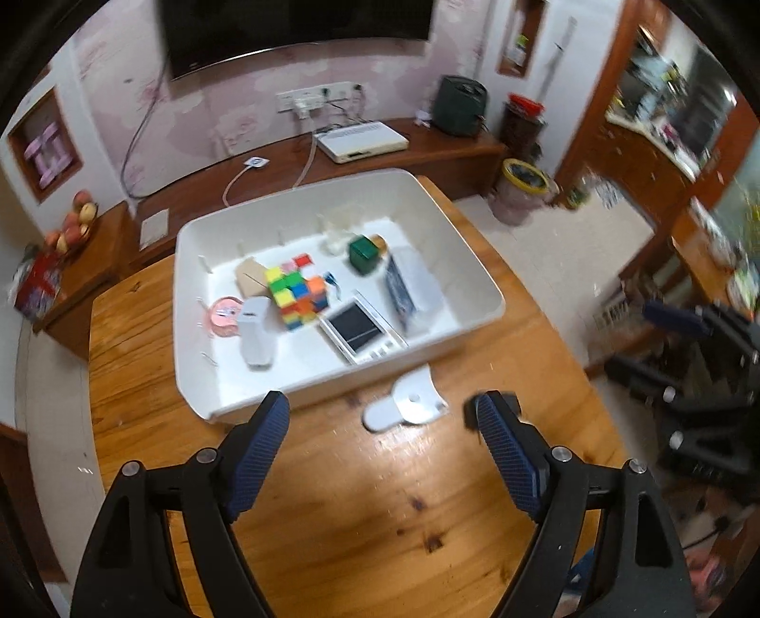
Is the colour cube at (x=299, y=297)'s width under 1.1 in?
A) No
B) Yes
A
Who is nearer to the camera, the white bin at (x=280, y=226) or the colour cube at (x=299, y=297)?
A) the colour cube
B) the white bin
A
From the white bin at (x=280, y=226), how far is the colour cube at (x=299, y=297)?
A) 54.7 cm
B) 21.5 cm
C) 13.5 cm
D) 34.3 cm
C
